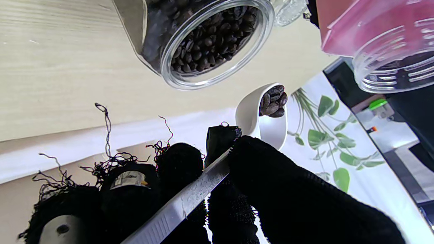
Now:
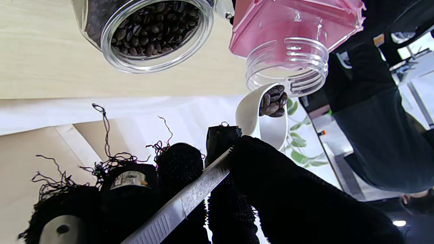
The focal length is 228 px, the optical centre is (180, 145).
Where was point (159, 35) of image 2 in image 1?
[212, 48]
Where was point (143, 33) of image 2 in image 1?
[196, 48]
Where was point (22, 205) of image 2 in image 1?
hidden
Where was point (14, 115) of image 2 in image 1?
[63, 147]
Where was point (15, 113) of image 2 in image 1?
[64, 145]
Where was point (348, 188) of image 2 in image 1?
[405, 187]
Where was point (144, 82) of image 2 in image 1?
[180, 100]
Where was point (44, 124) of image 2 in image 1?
[91, 152]
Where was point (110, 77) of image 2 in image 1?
[148, 100]
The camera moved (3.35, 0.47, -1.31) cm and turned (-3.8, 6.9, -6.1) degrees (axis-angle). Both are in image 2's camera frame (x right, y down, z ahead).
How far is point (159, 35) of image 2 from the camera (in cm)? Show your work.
In image 1: (212, 48)
Lens distortion: small
With the camera's turn undone = (212, 48) rotated by (3.8, -6.9, 6.1) degrees = (196, 34)
Parallax in x = 196 - 159 = 37 px
Pixels from centre = 196 - 180 = 16 px
Depth = (focal length * move right - pixels from centre * move ahead) / parallax = (228 * 3.35 - 16 * (-1.31)) / 37 = (763.8 - (-20.96)) / 37 = 784.76 / 37 = 21.2 cm
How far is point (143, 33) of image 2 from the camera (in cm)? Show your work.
In image 1: (196, 48)
Lens distortion: small
With the camera's turn undone = (196, 48) rotated by (3.8, -6.9, 6.1) degrees = (180, 31)
Parallax in x = 180 - 143 = 37 px
Pixels from centre = 180 - 180 = 0 px
Depth = (focal length * move right - pixels from centre * move ahead) / parallax = (228 * 3.35 - 0 * (-1.31)) / 37 = (763.8 - 0) / 37 = 763.8 / 37 = 20.6 cm
